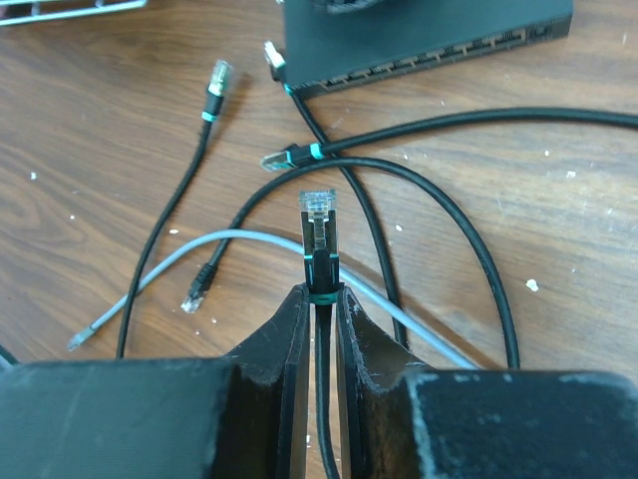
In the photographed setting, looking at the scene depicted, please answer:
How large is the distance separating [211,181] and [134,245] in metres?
0.110

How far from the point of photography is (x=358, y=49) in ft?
0.764

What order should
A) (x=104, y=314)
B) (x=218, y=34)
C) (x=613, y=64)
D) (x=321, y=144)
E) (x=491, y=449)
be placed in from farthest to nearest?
(x=104, y=314) > (x=218, y=34) > (x=321, y=144) > (x=613, y=64) > (x=491, y=449)

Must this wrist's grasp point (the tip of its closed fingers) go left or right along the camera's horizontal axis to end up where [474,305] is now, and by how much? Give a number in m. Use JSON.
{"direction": "right", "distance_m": 0.087}

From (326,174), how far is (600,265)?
16.8cm

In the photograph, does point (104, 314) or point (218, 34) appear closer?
point (218, 34)

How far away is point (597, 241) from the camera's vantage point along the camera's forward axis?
0.199 m

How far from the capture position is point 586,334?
0.202 meters

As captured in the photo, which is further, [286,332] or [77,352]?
[77,352]

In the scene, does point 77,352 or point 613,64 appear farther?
point 77,352

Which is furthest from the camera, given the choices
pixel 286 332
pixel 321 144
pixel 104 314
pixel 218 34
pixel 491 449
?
pixel 104 314

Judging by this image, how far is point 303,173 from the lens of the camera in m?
0.271

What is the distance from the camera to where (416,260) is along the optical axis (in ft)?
0.794

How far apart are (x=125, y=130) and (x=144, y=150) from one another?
1.35 inches

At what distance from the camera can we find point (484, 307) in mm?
224

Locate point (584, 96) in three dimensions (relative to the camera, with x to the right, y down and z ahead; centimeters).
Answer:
(13.3, -7.7, 20.0)

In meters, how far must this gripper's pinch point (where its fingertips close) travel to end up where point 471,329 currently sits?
0.120

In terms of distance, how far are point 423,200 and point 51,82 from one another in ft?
1.394

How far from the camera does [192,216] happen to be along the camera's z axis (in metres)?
0.326

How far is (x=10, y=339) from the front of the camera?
46.8 centimetres

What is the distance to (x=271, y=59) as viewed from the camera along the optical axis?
0.878 feet

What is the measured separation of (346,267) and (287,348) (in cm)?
17.9

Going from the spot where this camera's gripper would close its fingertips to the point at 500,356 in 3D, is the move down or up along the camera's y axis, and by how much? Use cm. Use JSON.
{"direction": "down", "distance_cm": 4.5}

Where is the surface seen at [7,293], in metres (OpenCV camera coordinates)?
(-0.386, 0.058, 0.468)

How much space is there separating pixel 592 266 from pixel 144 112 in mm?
363

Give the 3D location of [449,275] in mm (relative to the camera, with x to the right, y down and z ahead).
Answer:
(73, 18, 233)

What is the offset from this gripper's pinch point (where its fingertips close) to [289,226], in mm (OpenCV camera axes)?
(-26, -32, 134)
